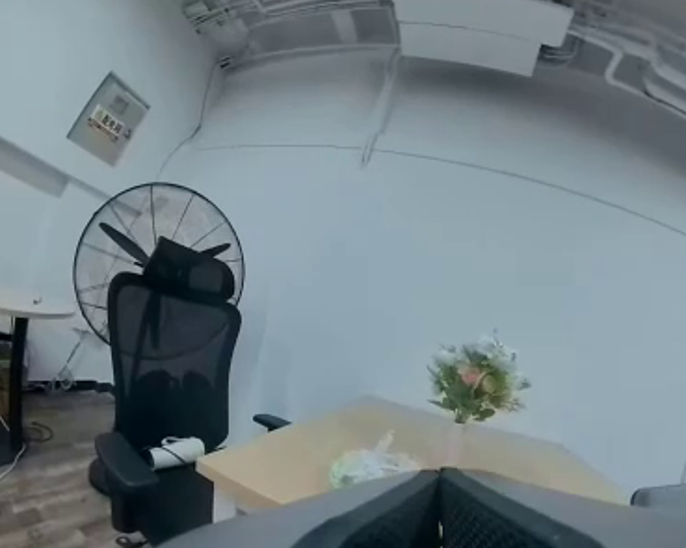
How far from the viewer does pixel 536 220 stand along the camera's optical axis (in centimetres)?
126.8

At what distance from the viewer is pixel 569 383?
0.953 m

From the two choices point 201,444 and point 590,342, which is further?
point 590,342

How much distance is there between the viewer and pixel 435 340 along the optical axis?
4.134 ft

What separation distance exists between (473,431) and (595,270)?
106.4 centimetres

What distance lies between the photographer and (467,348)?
0.531m

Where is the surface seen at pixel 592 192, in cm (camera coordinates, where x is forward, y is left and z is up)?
(120.5, -134.9, 56.3)

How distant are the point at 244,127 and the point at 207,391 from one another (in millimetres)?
2045

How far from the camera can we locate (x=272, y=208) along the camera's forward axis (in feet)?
6.158

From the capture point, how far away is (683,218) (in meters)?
0.940

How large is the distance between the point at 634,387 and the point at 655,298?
525mm

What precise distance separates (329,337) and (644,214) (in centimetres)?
196.2

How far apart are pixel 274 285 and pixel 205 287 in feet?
2.035

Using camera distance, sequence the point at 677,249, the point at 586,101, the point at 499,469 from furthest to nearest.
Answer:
1. the point at 586,101
2. the point at 677,249
3. the point at 499,469

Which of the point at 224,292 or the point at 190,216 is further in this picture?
the point at 190,216

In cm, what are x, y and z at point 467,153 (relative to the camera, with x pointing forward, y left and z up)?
(153.8, -68.0, 74.6)

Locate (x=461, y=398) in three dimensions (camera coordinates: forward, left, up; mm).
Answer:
(530, -250, -270)

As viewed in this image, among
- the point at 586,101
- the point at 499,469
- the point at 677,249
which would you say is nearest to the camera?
the point at 499,469

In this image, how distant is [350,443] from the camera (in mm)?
618

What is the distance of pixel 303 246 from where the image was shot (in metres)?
1.697

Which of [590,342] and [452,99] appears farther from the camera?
[452,99]

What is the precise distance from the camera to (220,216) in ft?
4.577

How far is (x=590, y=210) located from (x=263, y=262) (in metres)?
1.912
